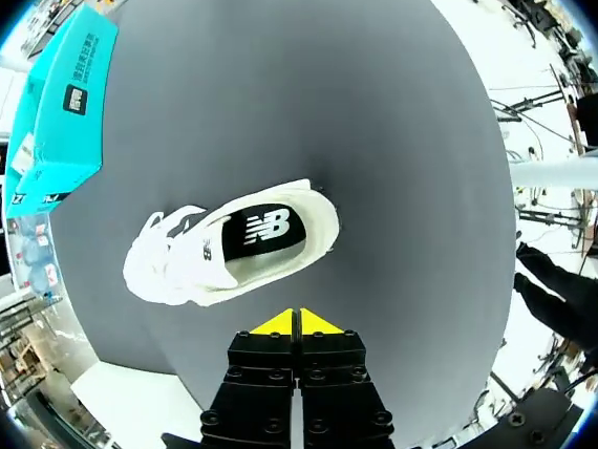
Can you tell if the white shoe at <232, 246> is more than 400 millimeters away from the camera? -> nope
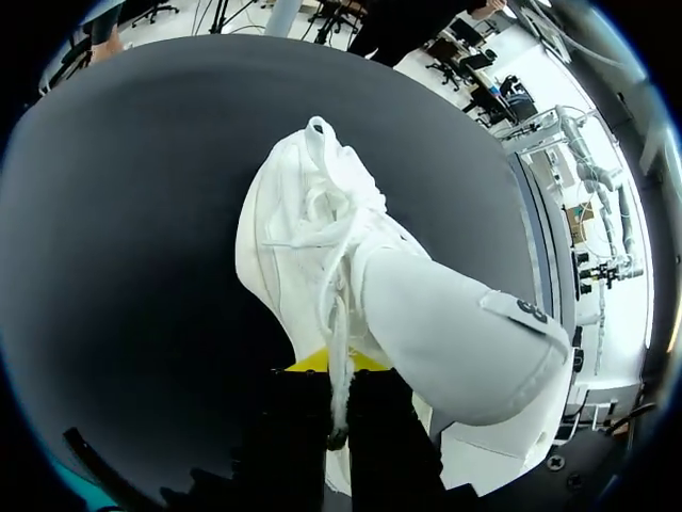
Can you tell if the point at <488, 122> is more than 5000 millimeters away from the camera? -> nope
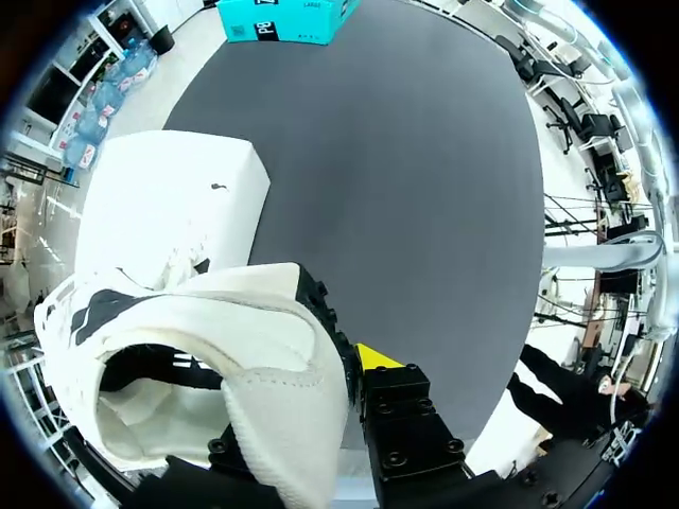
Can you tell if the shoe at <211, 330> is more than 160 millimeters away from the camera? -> nope
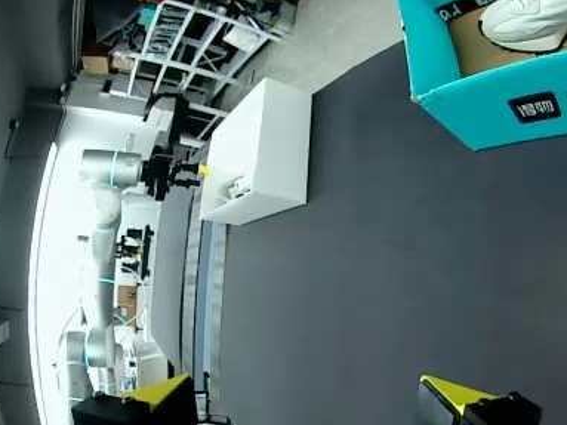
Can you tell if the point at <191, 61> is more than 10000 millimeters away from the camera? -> nope
